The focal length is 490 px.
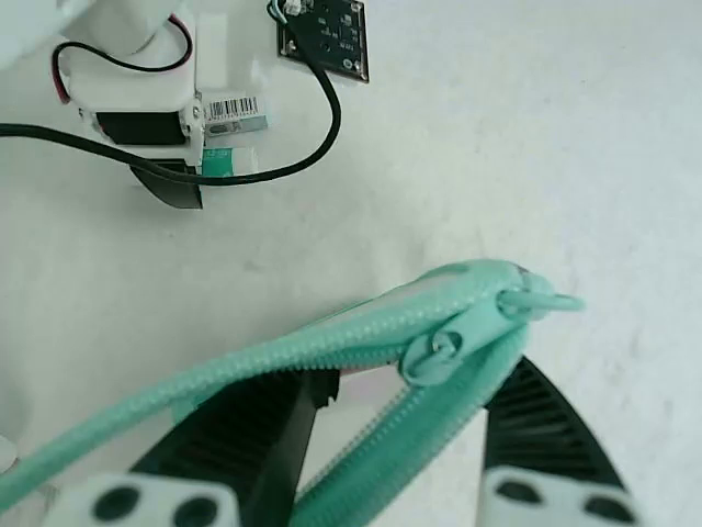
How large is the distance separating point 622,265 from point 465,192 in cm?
10.4

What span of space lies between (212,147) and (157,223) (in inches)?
2.15

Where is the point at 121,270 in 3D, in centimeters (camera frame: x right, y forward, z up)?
(-13.9, 28.6, -0.4)

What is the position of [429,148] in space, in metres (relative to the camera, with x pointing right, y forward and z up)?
(0.040, 0.298, 0.069)

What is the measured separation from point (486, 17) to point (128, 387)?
30.4cm

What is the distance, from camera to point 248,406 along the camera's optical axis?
93 millimetres

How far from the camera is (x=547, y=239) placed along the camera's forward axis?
0.298 metres

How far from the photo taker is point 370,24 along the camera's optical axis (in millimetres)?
301

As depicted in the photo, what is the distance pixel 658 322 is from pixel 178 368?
0.284m

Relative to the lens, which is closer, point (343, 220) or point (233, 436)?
point (233, 436)

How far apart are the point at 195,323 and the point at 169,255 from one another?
4.2cm

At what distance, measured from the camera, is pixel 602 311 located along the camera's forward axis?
297 mm

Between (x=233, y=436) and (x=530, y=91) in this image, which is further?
(x=530, y=91)

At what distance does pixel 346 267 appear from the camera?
11.48 inches

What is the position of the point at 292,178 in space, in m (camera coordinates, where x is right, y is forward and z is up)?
(-0.042, 0.294, 0.051)

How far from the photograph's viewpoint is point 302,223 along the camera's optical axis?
0.958ft

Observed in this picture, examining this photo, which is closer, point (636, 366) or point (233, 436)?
point (233, 436)

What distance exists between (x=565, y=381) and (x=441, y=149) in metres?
0.156

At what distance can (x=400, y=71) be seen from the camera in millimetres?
301

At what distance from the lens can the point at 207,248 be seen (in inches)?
11.36

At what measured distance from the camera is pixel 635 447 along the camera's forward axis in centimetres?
29.4
